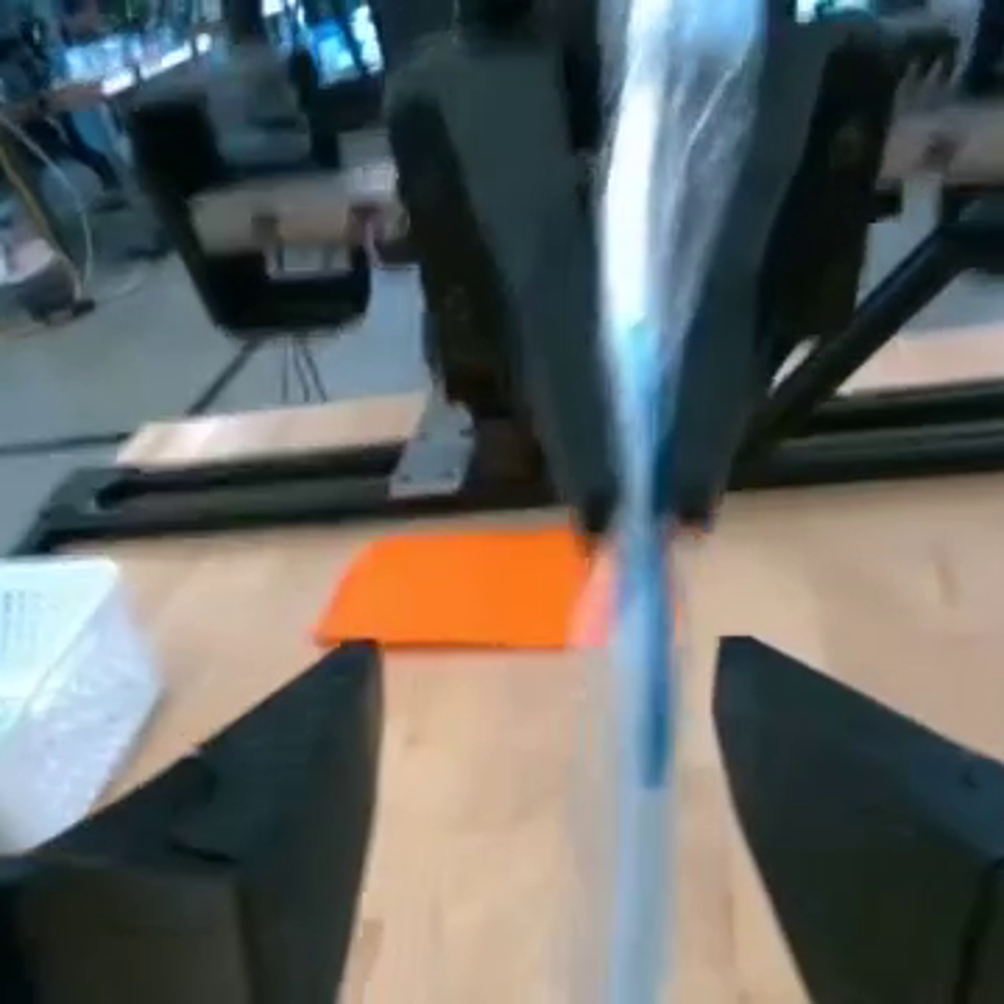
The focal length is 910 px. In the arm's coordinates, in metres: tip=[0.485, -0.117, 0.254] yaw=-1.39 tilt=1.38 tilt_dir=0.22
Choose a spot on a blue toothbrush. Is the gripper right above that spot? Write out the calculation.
Blue toothbrush: at (656, 419)
Going straight down, the gripper lands: below the image
Error right in the image ~ 0.018 m
Error up in the image ~ 0.012 m
Image right, in the arm's axes = (cos(yaw), sin(yaw)) = (cos(-1.39), sin(-1.39)) = (0.180, -0.984)
Image up, in the arm's axes = (-sin(yaw), cos(yaw)) = (0.984, 0.180)
Move = error right * image right + error up * image up = 0.018 * (0.180, -0.984) + 0.012 * (0.984, 0.180) = (0.015, -0.016) m
Target = tip + move = (0.485, -0.117) + (0.015, -0.016) = (0.500, -0.133) m
Distance to move = sqrt(0.015**2 + (-0.016)**2) = 0.022 m
Lined up (within 0.02 m)? 0.022 >= 0.02, so no
